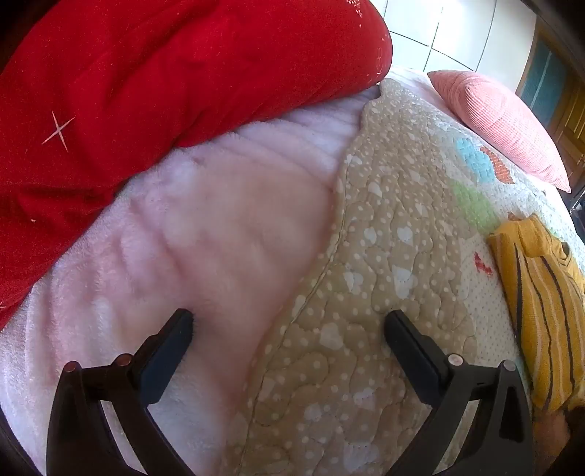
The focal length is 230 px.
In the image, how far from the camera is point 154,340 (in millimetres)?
72

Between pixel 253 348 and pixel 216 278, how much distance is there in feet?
0.13

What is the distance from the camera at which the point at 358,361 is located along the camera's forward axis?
0.09 meters

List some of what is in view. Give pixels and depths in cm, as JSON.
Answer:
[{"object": "red blanket", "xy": [164, 73], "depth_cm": 8.2}, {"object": "pale pink fleece blanket", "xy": [205, 234], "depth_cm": 12.4}, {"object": "quilted bed cover", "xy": [384, 293], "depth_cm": 10.5}]

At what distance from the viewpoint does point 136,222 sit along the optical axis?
0.13 m

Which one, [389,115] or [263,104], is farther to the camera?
[389,115]

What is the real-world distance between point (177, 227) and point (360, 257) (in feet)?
0.36

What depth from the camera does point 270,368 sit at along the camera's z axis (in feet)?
0.27

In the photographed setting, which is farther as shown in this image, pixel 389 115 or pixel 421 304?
pixel 389 115

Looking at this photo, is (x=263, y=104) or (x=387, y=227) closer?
(x=387, y=227)

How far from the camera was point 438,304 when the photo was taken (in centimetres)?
10.5

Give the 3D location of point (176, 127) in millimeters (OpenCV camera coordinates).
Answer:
(-76, -78, 120)

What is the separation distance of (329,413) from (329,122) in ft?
0.77

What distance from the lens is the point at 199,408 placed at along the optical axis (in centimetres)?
7.1

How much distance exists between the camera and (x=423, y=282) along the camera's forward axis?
11.2 centimetres

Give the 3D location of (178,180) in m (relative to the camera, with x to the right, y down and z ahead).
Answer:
(-0.083, -0.048, 0.148)

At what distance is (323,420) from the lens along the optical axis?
7.0 cm
